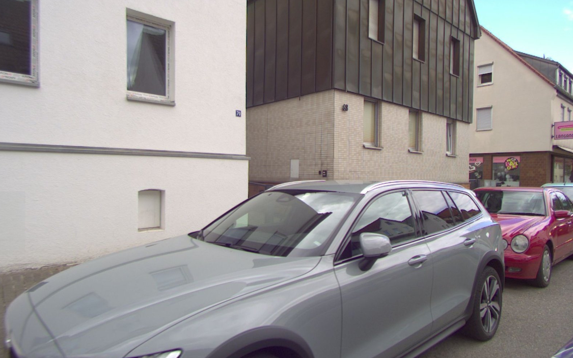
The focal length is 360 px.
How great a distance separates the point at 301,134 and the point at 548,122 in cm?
1975

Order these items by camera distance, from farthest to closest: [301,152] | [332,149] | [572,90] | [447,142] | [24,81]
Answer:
1. [572,90]
2. [447,142]
3. [301,152]
4. [332,149]
5. [24,81]

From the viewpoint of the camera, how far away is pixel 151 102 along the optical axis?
5870mm

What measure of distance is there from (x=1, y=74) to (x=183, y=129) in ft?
8.51

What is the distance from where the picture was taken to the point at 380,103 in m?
10.3

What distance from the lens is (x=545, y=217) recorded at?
18.4ft

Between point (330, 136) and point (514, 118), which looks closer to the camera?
point (330, 136)

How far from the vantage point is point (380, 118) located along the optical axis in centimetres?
1030

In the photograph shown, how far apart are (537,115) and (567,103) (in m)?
3.19

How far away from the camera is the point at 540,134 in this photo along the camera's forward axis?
73.4ft

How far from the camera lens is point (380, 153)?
10124mm

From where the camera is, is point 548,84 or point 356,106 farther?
point 548,84

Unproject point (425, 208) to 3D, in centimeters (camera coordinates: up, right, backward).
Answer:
(-23, 114, -300)

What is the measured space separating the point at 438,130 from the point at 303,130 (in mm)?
5455

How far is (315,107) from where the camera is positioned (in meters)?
9.35

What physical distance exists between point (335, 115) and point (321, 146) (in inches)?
32.2

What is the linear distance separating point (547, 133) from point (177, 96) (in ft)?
77.9

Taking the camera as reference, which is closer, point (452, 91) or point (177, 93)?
point (177, 93)

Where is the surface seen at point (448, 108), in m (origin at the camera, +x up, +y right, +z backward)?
(2.35, 5.64, -12.71)

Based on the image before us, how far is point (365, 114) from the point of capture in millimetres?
10023

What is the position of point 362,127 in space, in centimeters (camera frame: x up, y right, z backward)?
(132, 201, -959)

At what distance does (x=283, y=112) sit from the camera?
10.3 m

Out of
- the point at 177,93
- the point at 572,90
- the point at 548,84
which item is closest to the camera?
the point at 177,93
